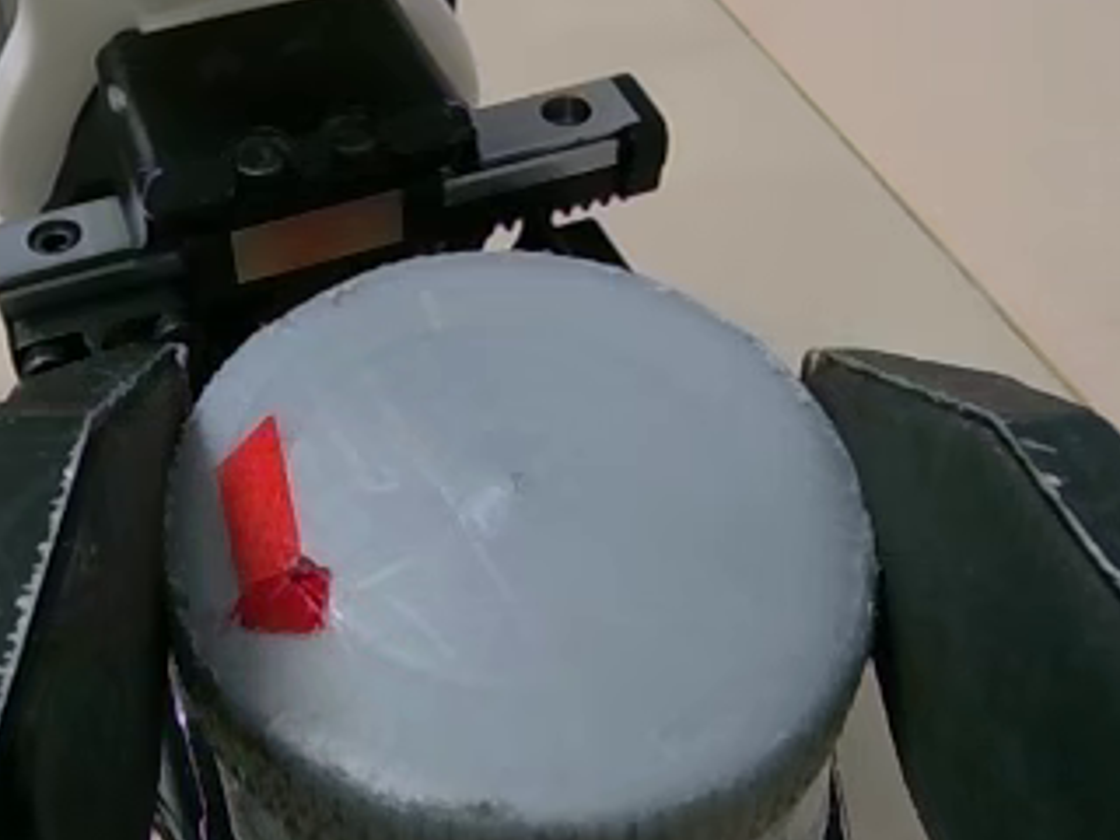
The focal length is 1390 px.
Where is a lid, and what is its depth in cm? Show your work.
Position in the image: (505, 610)
Endpoints: (176, 631), (869, 631)
Apparent size = 869 − 176 = 693 px
Actual size ≈ 4.2 cm
Distance from the camera = focal length × actual size / apparent size = 1390 × 4.2 / 693 = 8.4 cm
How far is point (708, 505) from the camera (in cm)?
8.8
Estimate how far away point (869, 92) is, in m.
0.422
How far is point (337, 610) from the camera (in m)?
0.083
